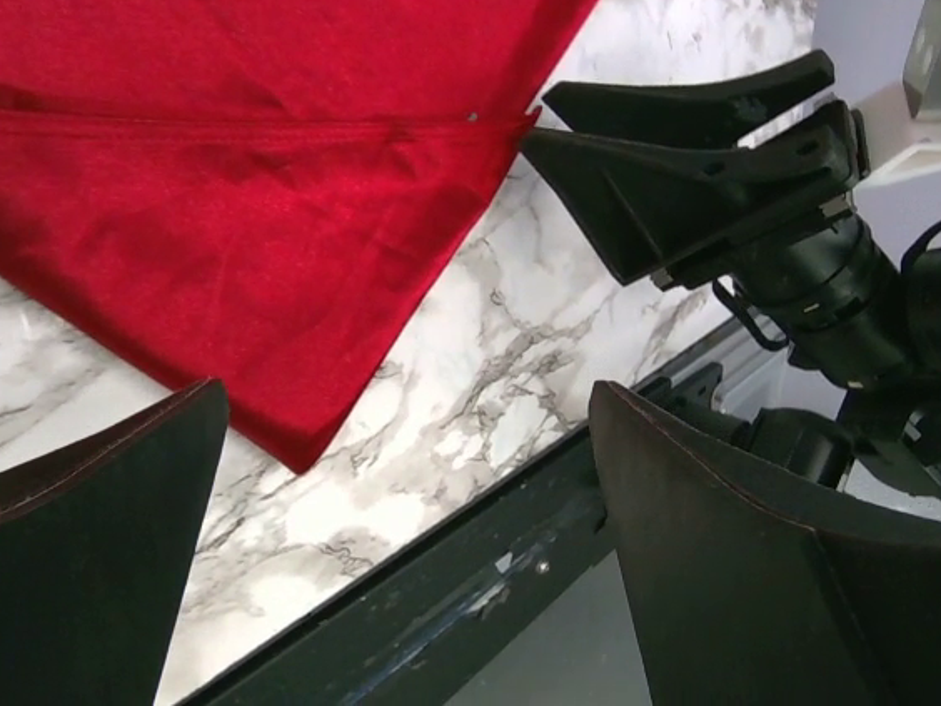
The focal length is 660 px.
Robot, how far are your fingertips from the dark rail at [446, 608]? (Unit: cm)
About 30.9 centimetres
How much space is there between your fingertips and the napkin at [231, 156]? (Unit: cm)
About 13.9 centimetres
